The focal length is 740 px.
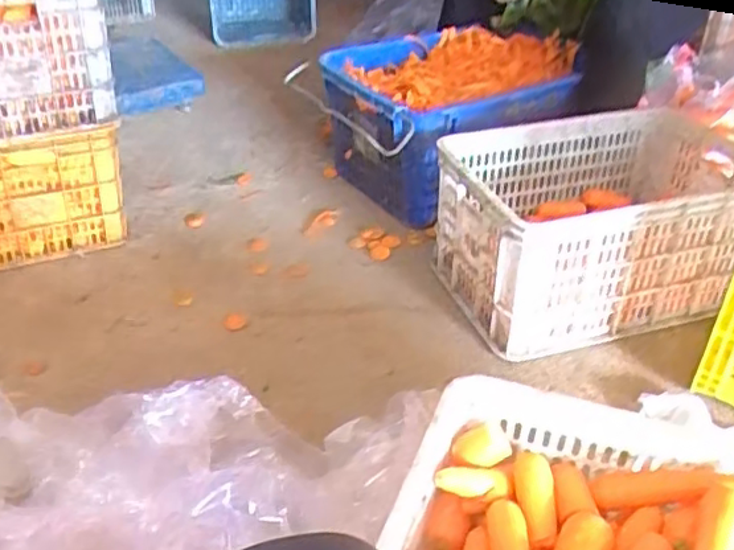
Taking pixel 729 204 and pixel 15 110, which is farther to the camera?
pixel 15 110

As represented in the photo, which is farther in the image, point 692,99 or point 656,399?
point 692,99

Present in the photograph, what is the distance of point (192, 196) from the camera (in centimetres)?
179.6

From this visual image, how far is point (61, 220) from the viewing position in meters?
1.530

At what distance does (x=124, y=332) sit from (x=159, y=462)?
21.01 inches

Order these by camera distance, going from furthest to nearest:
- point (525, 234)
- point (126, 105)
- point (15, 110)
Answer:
point (126, 105) → point (15, 110) → point (525, 234)

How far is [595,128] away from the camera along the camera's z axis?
148.5cm

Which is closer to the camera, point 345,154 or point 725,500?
point 725,500

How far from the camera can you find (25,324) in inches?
55.94

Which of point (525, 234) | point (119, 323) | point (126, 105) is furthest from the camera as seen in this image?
point (126, 105)

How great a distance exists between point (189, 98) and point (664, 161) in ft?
4.274

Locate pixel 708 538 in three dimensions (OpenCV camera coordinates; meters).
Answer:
(0.325, 0.251, 0.711)

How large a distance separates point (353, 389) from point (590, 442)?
1.676 feet

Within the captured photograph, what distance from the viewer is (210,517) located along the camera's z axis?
0.711 m

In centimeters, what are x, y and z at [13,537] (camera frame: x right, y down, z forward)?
(-37.7, 28.0, 78.3)

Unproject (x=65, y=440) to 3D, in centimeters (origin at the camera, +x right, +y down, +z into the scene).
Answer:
(-39.9, 21.9, 97.1)

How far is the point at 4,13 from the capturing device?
1.447m

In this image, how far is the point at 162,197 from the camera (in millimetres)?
1799

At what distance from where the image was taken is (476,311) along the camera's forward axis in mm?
1336

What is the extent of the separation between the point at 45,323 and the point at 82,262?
0.166 metres

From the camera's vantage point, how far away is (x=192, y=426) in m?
0.882

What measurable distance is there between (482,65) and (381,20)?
69.2 cm

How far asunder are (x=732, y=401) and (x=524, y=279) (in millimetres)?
378
